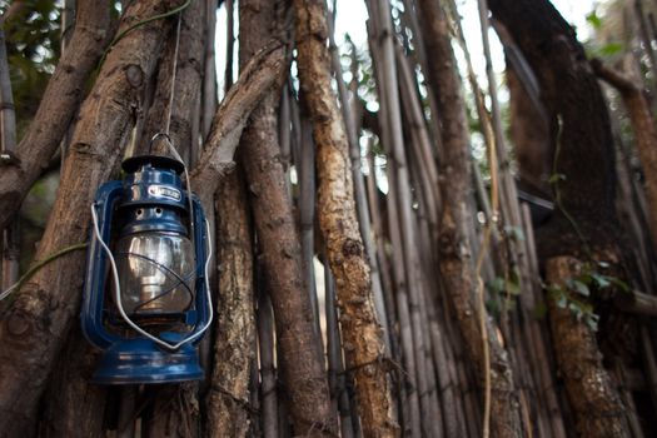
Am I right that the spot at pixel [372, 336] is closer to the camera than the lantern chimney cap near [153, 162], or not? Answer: Nope
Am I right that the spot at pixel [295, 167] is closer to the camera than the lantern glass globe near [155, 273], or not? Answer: Nope
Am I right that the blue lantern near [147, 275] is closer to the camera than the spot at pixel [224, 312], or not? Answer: Yep
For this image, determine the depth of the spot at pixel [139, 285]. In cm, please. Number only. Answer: 64.1
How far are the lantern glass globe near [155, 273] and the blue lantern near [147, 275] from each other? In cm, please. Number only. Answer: 0.9
